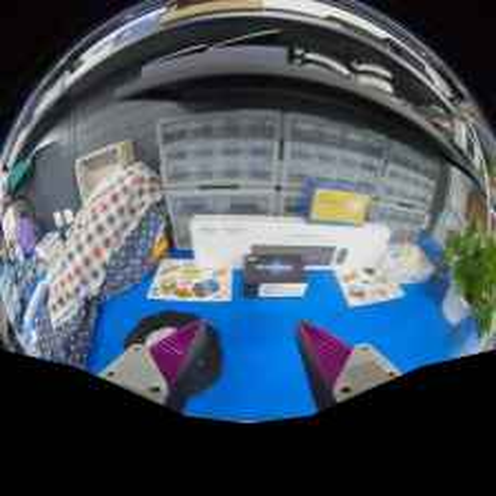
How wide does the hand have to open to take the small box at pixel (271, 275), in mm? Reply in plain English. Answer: To fit around the small box at pixel (271, 275), the fingers should spread 97 mm.
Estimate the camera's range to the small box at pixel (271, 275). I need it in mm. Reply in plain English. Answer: From where the picture was taken, the small box at pixel (271, 275) is about 428 mm away.
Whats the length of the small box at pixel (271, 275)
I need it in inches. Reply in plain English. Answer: From one end to the other, the small box at pixel (271, 275) is roughly 5.6 in.
